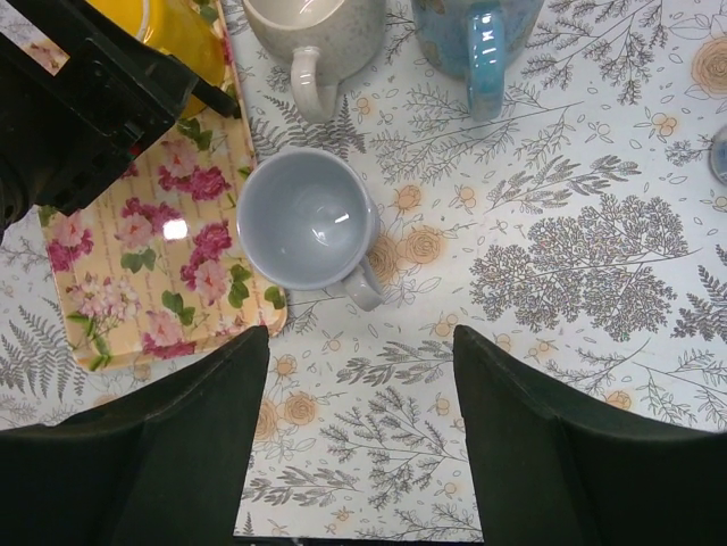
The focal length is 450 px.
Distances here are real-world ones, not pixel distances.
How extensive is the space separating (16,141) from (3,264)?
31.5 cm

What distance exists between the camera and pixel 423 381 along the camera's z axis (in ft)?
1.17

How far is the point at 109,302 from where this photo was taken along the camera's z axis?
404 millimetres

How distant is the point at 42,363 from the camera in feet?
1.40

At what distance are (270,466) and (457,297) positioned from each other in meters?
0.22

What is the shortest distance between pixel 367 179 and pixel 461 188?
74 mm

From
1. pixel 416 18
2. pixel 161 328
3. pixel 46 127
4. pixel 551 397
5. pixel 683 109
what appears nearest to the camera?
pixel 551 397

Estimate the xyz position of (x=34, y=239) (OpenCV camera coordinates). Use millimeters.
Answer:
(-313, -37, 419)

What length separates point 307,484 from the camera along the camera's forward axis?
1.255 feet

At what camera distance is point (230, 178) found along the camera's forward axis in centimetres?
37.4

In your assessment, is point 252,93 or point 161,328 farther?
point 161,328

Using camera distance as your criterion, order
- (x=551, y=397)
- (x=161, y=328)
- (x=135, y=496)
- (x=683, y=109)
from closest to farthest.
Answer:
(x=135, y=496) < (x=551, y=397) < (x=683, y=109) < (x=161, y=328)

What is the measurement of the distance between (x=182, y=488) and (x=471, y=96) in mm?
244

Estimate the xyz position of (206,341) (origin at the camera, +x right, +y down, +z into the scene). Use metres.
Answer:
(-0.136, 0.055, 0.383)

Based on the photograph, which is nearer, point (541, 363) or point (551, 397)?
point (551, 397)

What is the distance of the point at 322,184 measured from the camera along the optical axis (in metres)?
0.30

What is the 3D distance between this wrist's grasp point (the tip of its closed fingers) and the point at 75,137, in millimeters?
179

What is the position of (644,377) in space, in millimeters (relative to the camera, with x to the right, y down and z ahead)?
(207, 73, 326)

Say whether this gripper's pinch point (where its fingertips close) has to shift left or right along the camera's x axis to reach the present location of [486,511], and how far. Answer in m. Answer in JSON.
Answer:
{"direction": "right", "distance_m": 0.031}

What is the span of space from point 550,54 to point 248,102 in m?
0.24

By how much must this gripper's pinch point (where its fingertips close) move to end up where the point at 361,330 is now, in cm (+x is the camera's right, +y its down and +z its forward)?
(0.0, 2.3, 21.5)

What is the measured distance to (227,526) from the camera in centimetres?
10.7

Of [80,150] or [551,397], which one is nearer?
[551,397]

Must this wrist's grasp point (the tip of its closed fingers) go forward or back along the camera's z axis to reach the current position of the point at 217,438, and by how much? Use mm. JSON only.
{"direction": "back", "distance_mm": 50}

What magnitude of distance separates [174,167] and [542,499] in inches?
15.22

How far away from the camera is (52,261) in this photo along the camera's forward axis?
399mm

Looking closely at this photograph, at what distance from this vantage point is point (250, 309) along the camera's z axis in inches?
14.90
